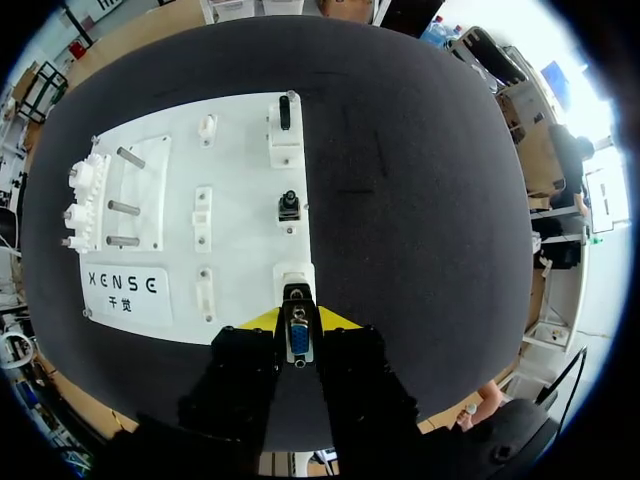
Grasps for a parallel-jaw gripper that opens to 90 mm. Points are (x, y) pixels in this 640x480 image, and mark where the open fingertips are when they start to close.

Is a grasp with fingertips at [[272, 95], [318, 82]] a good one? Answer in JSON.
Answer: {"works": false, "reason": "misses"}

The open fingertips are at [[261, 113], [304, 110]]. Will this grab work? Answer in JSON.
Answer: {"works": true}

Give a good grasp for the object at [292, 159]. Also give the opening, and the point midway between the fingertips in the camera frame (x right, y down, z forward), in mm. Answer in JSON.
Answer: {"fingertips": [[256, 129], [312, 121]], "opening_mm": 48, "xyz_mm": [-20, -93, 163]}

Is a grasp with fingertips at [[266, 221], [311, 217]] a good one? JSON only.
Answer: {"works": true}

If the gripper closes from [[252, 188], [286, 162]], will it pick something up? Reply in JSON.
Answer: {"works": false, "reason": "misses"}

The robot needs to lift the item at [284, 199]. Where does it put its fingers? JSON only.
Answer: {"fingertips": [[266, 211], [312, 212]]}

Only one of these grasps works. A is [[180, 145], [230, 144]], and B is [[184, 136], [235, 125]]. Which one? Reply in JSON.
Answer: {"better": "B", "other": "slips"}

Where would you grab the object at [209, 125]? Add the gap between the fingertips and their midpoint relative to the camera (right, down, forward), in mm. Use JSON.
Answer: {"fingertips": [[194, 132], [225, 128]], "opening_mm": 34, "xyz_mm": [-98, -102, 176]}

